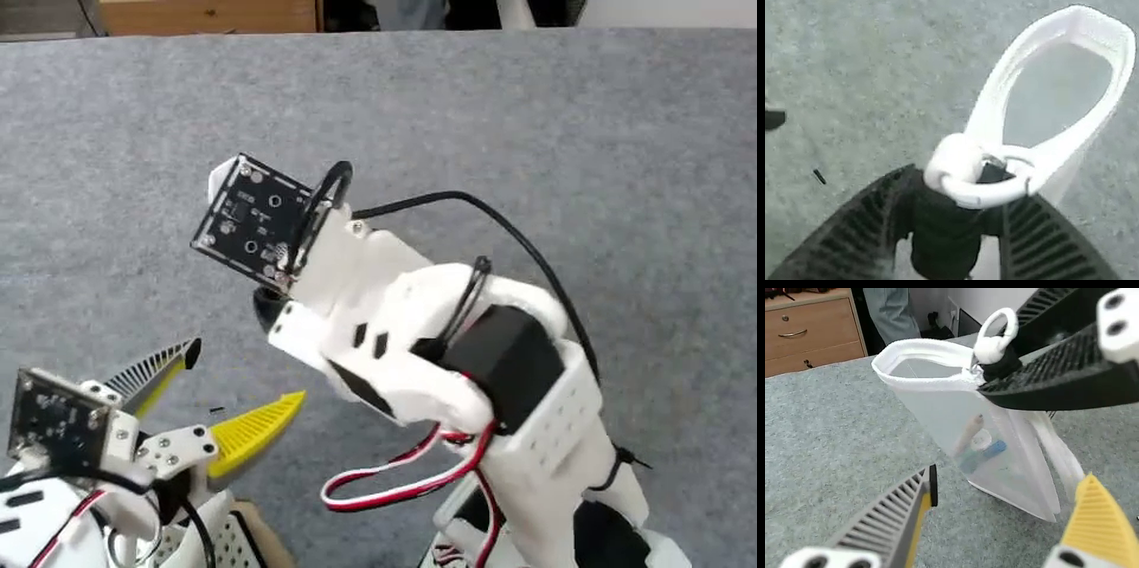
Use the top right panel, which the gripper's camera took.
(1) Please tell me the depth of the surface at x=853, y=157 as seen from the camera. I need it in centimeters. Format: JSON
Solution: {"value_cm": 35.1}
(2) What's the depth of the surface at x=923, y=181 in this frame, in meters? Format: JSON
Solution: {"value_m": 0.122}
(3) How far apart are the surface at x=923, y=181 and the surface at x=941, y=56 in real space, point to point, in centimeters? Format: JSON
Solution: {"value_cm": 27.7}
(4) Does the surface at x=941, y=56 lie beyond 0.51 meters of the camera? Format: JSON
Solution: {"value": false}
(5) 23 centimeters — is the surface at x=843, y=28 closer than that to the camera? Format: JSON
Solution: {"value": false}
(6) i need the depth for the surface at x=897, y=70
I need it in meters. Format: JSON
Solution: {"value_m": 0.377}
